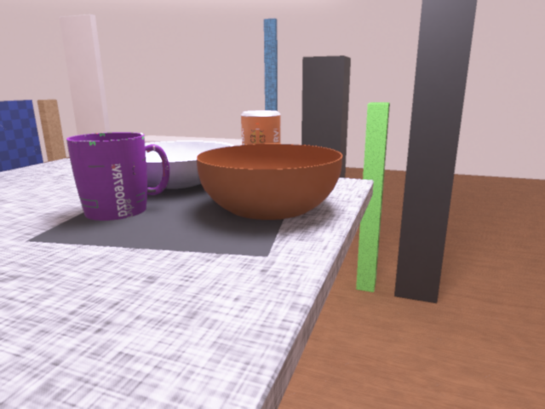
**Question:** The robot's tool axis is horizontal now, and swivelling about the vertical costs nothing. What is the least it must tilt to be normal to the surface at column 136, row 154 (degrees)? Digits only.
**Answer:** 1

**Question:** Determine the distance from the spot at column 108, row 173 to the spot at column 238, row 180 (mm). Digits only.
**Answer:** 165

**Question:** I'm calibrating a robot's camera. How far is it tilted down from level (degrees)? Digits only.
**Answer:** 17

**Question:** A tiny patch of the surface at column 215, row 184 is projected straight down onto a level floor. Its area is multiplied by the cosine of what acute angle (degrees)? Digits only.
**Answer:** 79

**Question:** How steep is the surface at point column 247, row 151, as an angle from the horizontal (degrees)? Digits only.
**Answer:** 87

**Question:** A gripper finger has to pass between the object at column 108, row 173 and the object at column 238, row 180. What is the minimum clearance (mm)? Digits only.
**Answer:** 41

